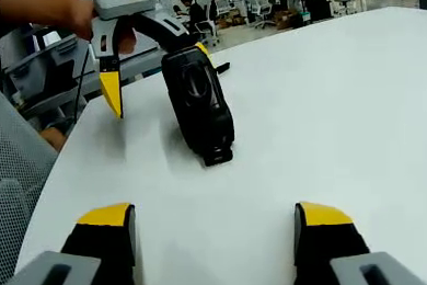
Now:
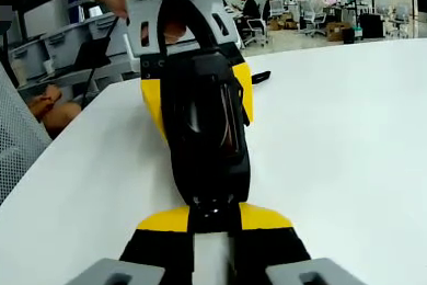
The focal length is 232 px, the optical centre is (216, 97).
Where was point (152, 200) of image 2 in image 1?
[169, 163]
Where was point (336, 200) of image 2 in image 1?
[296, 131]
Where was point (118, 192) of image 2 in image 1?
[140, 167]
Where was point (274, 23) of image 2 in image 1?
[222, 22]
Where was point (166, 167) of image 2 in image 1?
[171, 142]
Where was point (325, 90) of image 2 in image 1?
[277, 68]
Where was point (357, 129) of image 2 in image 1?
[304, 89]
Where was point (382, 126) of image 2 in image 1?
[324, 84]
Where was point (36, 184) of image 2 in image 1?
[62, 186]
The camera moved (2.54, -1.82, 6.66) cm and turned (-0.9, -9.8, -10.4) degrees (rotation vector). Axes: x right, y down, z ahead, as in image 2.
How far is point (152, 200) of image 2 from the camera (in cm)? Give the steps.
In image 1: (169, 163)
Lens distortion: too large to triangulate
Estimated depth ≈ 14.2 cm
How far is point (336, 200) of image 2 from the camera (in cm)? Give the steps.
In image 1: (296, 131)
Lens distortion: too large to triangulate
Estimated depth ≈ 11.5 cm
